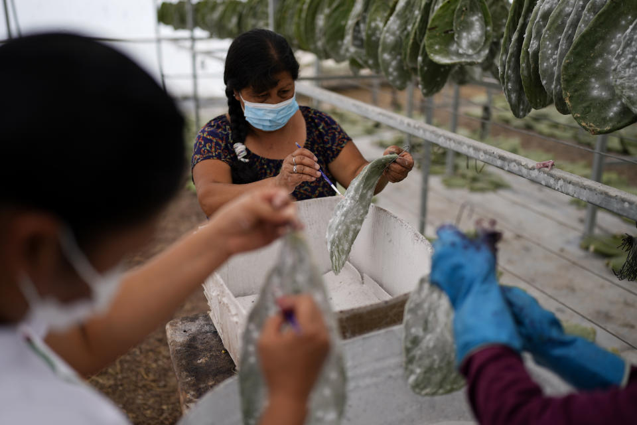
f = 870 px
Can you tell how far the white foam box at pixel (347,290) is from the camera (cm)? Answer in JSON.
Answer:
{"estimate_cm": 222.7}
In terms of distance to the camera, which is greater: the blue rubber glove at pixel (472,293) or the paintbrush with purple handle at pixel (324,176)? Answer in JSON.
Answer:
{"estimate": "paintbrush with purple handle"}
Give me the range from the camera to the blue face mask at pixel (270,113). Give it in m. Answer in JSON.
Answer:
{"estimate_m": 2.441}
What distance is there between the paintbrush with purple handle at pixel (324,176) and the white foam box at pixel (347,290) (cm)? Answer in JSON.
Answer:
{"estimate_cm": 30.5}
